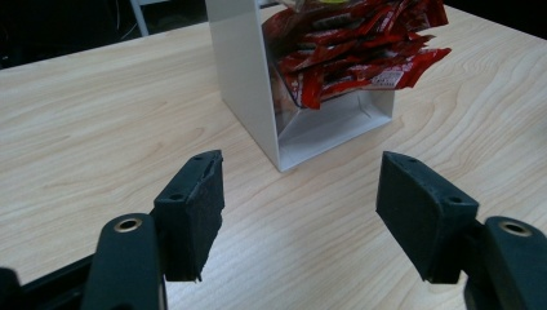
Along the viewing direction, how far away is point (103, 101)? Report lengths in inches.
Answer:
Approximately 12.2 inches
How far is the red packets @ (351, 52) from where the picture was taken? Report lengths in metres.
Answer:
Approximately 0.185 metres
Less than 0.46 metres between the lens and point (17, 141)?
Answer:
Yes
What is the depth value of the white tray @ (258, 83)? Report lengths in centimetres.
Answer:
Approximately 21.0 centimetres
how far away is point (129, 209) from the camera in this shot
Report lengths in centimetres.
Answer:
Approximately 21.8 centimetres
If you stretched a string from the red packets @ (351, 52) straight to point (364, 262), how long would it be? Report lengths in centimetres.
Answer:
Approximately 14.3 centimetres
